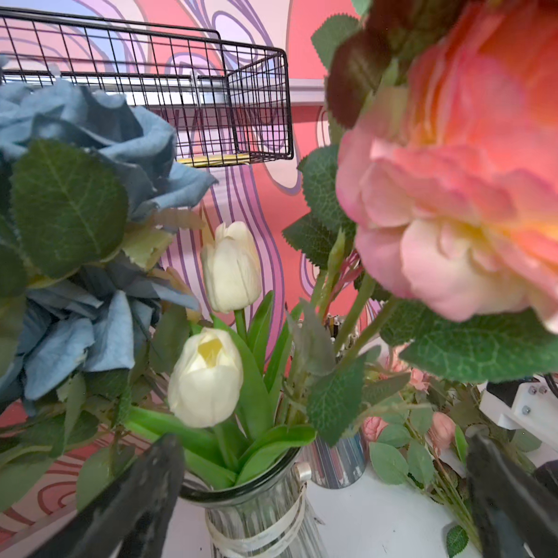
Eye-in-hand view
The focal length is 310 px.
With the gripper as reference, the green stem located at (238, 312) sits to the left.
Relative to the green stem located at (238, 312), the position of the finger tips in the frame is lower.
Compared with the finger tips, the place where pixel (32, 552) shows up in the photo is lower.
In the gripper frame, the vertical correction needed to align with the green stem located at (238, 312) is 2.1 cm down.
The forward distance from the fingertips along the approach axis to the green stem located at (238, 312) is 10.4 cm.
